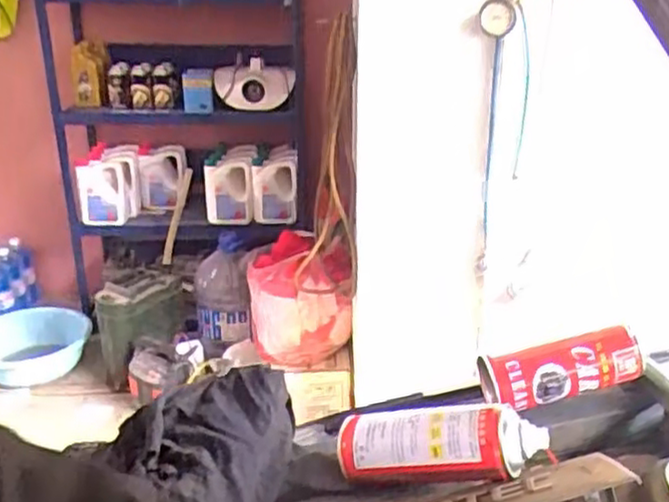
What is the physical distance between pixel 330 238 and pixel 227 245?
0.522 meters

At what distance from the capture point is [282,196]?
2282 millimetres

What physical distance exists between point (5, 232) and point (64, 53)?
0.879 meters

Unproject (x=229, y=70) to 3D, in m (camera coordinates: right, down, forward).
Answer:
(-0.299, -0.515, 2.074)

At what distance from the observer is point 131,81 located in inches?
83.18

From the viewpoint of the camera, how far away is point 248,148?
7.624 ft

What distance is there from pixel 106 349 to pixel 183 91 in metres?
0.822

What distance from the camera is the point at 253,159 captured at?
2326mm

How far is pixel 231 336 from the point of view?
2.192 meters

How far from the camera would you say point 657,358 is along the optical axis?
792 mm

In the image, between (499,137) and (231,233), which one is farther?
(231,233)

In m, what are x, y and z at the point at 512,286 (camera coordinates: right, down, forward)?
(0.415, 0.084, 1.659)

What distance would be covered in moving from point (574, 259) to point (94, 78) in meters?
1.460

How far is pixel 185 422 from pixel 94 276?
1.976m

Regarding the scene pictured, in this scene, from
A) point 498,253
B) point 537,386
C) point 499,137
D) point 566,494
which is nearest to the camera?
point 566,494

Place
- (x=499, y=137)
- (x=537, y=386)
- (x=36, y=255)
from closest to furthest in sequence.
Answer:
(x=537, y=386), (x=499, y=137), (x=36, y=255)

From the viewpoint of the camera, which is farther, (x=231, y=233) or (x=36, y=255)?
(x=36, y=255)

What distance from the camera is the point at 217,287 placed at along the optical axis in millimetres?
2195

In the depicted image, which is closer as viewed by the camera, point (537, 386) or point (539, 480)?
point (539, 480)

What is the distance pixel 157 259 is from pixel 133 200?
1.069 feet

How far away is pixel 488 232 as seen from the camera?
1.587 meters

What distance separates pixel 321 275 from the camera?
79.72 inches

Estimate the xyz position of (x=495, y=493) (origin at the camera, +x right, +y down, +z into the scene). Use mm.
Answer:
(134, 202, 593)
